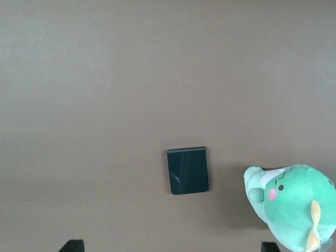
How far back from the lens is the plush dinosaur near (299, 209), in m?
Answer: From the lens, the plush dinosaur near (299, 209) is about 0.38 metres away.
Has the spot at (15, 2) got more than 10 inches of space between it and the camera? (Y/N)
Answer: Y
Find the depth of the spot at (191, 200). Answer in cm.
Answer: Looking through the camera, the spot at (191, 200) is about 57 centimetres away.
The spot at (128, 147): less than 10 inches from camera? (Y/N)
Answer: N
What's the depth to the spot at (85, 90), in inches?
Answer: The distance from the camera to the spot at (85, 90) is 22 inches.
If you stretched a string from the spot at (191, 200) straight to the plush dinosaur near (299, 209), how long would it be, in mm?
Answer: The plush dinosaur near (299, 209) lies at a distance from the spot at (191, 200) of about 232 millimetres.
